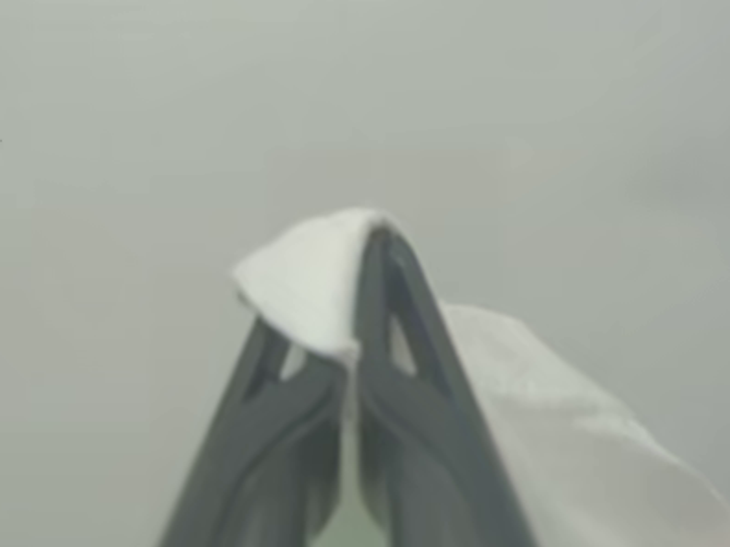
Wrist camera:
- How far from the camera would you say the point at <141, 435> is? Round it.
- about 63 centimeters
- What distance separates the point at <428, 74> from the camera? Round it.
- about 71 centimeters
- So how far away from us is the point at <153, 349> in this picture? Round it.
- about 64 centimeters
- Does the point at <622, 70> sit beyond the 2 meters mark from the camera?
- no
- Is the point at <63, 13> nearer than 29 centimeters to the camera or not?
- no
